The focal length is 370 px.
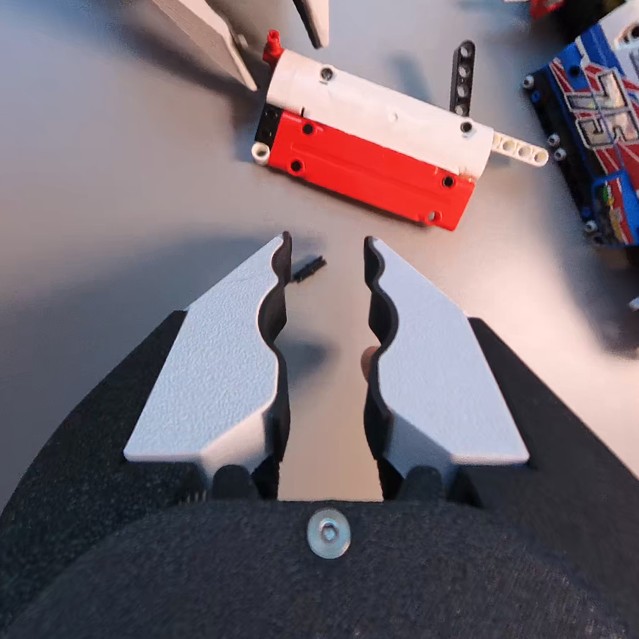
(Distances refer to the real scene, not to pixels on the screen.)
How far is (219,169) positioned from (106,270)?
64mm

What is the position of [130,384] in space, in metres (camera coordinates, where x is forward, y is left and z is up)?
(0.078, 0.038, -0.012)

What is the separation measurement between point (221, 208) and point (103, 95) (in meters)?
0.07

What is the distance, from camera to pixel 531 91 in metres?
0.17

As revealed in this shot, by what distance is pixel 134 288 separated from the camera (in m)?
0.16

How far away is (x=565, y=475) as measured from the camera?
0.06m

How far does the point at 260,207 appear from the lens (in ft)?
0.53

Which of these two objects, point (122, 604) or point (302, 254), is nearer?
point (122, 604)

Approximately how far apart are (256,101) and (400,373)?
0.470 feet

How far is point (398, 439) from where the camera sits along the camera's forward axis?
0.07m

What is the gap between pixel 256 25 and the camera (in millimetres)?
155

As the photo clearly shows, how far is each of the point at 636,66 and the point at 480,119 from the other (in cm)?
6.2

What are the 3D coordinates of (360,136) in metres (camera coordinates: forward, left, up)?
(0.147, -0.017, 0.078)

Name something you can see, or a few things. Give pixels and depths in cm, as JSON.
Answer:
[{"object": "tiny black pin", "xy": [310, 266], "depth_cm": 16.1}, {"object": "red pin", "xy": [272, 48], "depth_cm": 13.9}]

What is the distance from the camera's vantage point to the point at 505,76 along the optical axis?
17.2cm

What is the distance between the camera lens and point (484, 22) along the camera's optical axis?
169 mm
